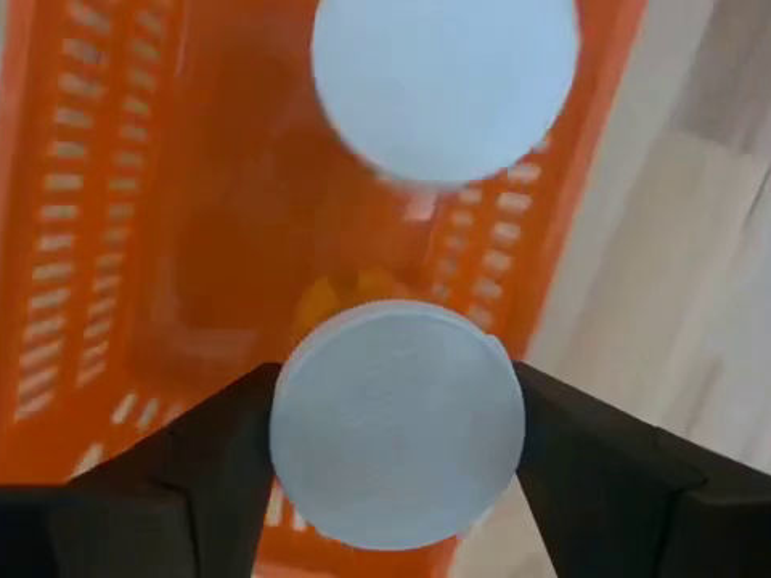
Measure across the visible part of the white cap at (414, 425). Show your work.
True size ≈ 4.4 cm
Opposite edges: (270, 425), (524, 425)
Size in pixels = 524 − 270 = 254 px
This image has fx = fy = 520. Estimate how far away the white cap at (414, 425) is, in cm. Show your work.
Distance from the camera = focal length × true size ÷ size in pixels = 520 × 4.4 ÷ 254 = 9.0 cm
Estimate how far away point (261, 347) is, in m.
0.17
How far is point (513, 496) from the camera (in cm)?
18.3
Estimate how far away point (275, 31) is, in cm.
14.7
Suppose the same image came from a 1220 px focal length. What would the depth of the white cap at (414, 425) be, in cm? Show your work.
Distance from the camera = focal length × true size ÷ size in pixels = 1220 × 4.4 ÷ 254 = 21.1 cm
